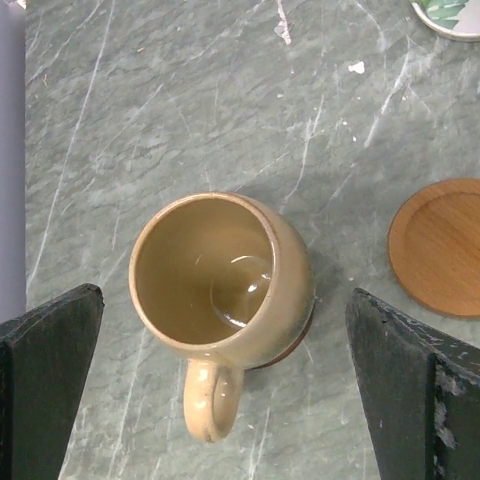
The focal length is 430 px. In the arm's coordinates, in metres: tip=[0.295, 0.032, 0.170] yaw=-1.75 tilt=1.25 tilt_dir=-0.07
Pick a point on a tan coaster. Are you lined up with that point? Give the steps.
Tan coaster: at (468, 249)
Where the gripper would land if it went straight down: (276, 325)
Offset right in the image ≈ 0.104 m
Offset up in the image ≈ 0.052 m
Image right, in the arm's axes = (cos(yaw), sin(yaw)) = (cos(-1.75), sin(-1.75)) = (-0.178, -0.984)
Image up, in the arm's axes = (-sin(yaw), cos(yaw)) = (0.984, -0.178)
Move = offset right × image right + offset up × image up = 0.104 × (-0.178, -0.984) + 0.052 × (0.984, -0.178) = (0.033, -0.112) m
Goal = tip + move = (0.295, 0.032) + (0.033, -0.112) = (0.328, -0.080) m
Distance to move = √(0.033² + (-0.112)²) = 0.117 m
Lined up (within 0.02 m)? 0.117 ≥ 0.02, so no
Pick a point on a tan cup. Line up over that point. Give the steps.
Tan cup: at (220, 282)
Where the gripper would land if it went straight down: (276, 325)
Offset right in the image ≈ -0.055 m
Offset up in the image ≈ 0.041 m
Image right, in the arm's axes = (cos(yaw), sin(yaw)) = (cos(-1.75), sin(-1.75)) = (-0.178, -0.984)
Image up, in the arm's axes = (-sin(yaw), cos(yaw)) = (0.984, -0.178)
Move = offset right × image right + offset up × image up = -0.055 × (-0.178, -0.984) + 0.041 × (0.984, -0.178) = (0.050, 0.047) m
Goal = tip + move = (0.295, 0.032) + (0.050, 0.047) = (0.345, 0.079) m
Distance to move = √(0.050² + 0.047²) = 0.069 m
Lined up already (within 0.02 m)? 0.069 ≥ 0.02, so no
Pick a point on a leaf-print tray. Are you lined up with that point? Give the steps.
Leaf-print tray: at (468, 20)
Where the gripper would land if it went straight down: (276, 325)
Offset right in the image ≈ 0.131 m
Offset up in the image ≈ 0.224 m
Image right, in the arm's axes = (cos(yaw), sin(yaw)) = (cos(-1.75), sin(-1.75)) = (-0.178, -0.984)
Image up, in the arm's axes = (-sin(yaw), cos(yaw)) = (0.984, -0.178)
Move = offset right × image right + offset up × image up = 0.131 × (-0.178, -0.984) + 0.224 × (0.984, -0.178) = (0.197, -0.169) m
Goal = tip + move = (0.295, 0.032) + (0.197, -0.169) = (0.492, -0.137) m
Distance to move = √(0.197² + (-0.169)²) = 0.260 m
Lined up (within 0.02 m)? 0.260 ≥ 0.02, so no
